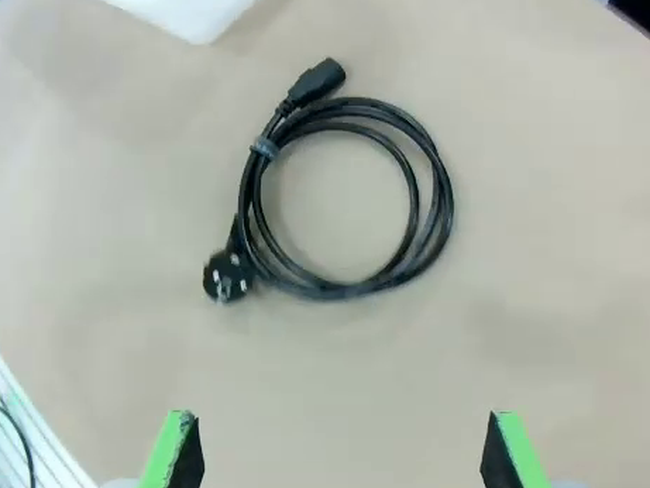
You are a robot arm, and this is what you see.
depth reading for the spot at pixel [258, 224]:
36.8 cm.
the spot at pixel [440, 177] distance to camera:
35.0 cm.
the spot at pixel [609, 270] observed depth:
31.9 cm.
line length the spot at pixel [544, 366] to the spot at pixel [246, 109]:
29.9 cm.
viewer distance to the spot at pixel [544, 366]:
31.8 cm.
